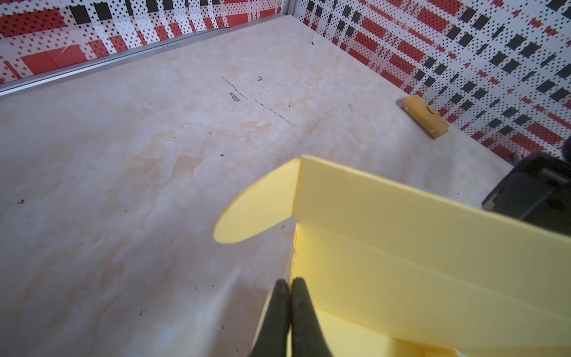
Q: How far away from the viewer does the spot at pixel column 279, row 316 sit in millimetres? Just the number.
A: 70
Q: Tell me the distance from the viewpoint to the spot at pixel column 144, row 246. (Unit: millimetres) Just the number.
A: 198
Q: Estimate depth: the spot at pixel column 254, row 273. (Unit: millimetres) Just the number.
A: 211
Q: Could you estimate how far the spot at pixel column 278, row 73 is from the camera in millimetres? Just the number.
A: 412
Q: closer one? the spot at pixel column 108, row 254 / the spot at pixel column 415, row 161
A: spot at pixel column 108, row 254
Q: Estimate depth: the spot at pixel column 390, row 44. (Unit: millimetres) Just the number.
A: 544
